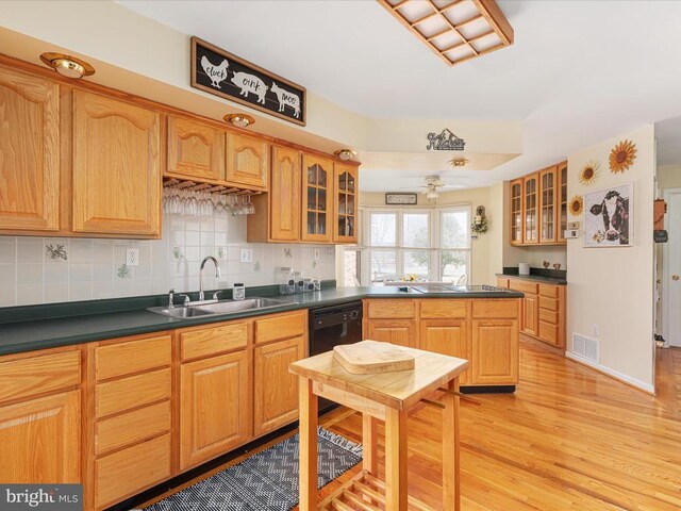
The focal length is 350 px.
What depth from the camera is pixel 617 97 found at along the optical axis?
2.70 m

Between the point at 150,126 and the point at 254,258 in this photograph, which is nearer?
the point at 150,126

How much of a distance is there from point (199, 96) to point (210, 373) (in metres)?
1.58

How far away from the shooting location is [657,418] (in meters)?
2.71

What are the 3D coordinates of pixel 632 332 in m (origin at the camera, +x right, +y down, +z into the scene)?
(2.81, 0.74, 3.42)

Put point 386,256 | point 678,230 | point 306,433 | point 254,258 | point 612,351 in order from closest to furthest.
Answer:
1. point 306,433
2. point 254,258
3. point 612,351
4. point 678,230
5. point 386,256

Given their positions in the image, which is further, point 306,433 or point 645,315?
point 645,315

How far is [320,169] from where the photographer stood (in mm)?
3178

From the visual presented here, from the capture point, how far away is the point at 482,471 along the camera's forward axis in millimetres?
2039

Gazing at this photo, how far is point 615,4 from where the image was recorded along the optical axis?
170cm

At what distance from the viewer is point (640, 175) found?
3.32 meters

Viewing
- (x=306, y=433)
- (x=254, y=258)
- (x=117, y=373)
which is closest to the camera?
(x=306, y=433)

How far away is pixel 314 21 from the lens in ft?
6.09

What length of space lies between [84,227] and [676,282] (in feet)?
20.5

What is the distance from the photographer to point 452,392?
1396 millimetres

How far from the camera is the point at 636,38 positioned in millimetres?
1970

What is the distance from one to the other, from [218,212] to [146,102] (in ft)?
3.00

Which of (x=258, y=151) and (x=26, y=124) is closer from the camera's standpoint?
(x=26, y=124)

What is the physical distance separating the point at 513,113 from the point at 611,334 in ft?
8.21

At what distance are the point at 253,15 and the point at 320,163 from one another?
1.44 meters

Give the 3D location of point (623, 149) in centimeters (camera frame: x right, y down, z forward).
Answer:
(279, -105, 351)

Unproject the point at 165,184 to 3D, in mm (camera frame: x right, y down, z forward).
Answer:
(-1161, -469, 2354)

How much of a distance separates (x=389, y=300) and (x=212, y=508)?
6.20 ft
